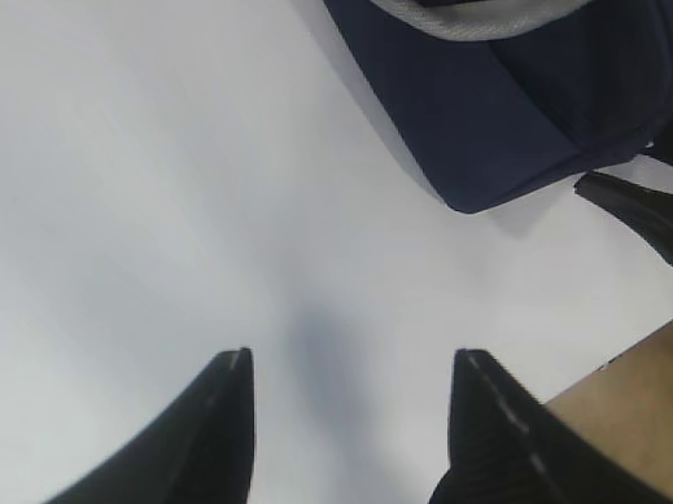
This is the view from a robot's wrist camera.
[request] From where this photo was taken, how far away is point (534, 448) (cm)? No need to be exact.
[reply] Somewhere near 8 centimetres.
[request] Am I right that point (206, 176) is closer to the camera than point (488, 224), or not?
[reply] Yep.
[request] What distance separates point (317, 136) from the camera (cm)? No need to be exact.
[reply] Point (317, 136) sits about 27 centimetres away.
[request] Which is closest to the camera between point (473, 421) and point (141, 56)?
[reply] Point (473, 421) is closer to the camera.
[request] How far are point (534, 448) and point (488, 224) from each other (cm)? No need to be exact.
[reply] 22 centimetres or so.
